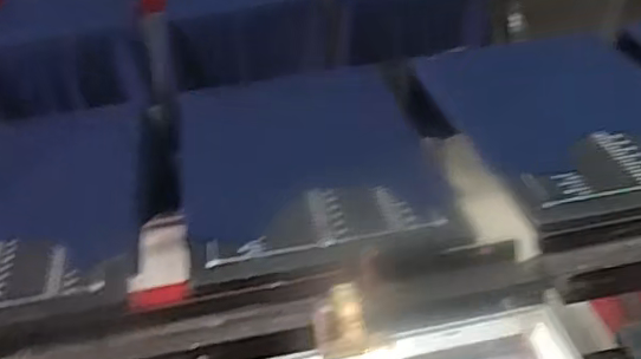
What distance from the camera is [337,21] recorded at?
1768mm

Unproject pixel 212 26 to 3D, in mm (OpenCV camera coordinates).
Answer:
(-270, -383, 1716)

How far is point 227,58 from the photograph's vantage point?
1.737 metres

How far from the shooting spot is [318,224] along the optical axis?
96.2 centimetres

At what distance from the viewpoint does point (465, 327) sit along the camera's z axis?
75.8 cm

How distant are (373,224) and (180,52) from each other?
1.001 meters

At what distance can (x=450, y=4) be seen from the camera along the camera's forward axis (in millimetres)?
1789

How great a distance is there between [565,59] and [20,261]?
1.004 meters

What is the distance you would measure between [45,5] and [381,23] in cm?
94.4

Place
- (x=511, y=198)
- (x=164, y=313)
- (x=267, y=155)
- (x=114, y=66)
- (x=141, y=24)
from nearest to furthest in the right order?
(x=164, y=313) < (x=511, y=198) < (x=267, y=155) < (x=114, y=66) < (x=141, y=24)

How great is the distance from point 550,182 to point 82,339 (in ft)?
2.188

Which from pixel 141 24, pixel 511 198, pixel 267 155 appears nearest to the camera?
pixel 511 198

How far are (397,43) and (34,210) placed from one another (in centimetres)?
108.4

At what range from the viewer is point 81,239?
3.321 feet

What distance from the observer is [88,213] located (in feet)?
3.358

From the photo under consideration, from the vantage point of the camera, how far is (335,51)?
179.2cm

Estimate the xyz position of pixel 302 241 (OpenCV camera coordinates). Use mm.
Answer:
(-25, 85, 943)

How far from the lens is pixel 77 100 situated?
1745 mm

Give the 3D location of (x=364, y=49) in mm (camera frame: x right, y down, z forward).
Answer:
(116, -343, 1805)

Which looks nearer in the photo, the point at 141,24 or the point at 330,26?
the point at 330,26

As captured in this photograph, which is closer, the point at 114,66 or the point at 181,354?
the point at 181,354

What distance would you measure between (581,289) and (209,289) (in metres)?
0.460

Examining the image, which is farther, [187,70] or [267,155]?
[187,70]
